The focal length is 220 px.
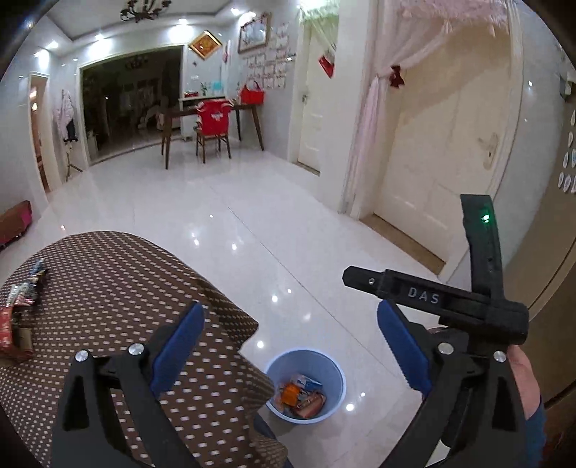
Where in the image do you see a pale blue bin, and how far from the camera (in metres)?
[305, 385], 0.685 metres

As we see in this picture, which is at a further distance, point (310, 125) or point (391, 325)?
point (310, 125)

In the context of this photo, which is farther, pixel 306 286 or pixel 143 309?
pixel 306 286

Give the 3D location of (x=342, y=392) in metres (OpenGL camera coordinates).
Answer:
(0.154, -0.443, -0.530)

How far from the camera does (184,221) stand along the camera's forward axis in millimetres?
1561

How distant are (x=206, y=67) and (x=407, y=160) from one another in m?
4.141

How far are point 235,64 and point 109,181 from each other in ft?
9.391

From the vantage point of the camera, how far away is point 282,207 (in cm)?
182.9

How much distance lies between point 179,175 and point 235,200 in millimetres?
999

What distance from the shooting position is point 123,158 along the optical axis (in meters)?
2.965

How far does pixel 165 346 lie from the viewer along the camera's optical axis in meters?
0.069

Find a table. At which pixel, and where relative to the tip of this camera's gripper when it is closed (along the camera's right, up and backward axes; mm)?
(119, 288), offset (-204, -21, -73)

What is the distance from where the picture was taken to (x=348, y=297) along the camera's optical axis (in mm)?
1137

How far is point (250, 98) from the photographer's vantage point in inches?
104.80

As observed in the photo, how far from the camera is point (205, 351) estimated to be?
168 millimetres

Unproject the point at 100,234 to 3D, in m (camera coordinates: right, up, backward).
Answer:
(-0.324, 0.012, -0.276)

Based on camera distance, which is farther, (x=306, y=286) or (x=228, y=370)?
(x=306, y=286)

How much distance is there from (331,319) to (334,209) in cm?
107.8

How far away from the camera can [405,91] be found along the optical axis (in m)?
1.191
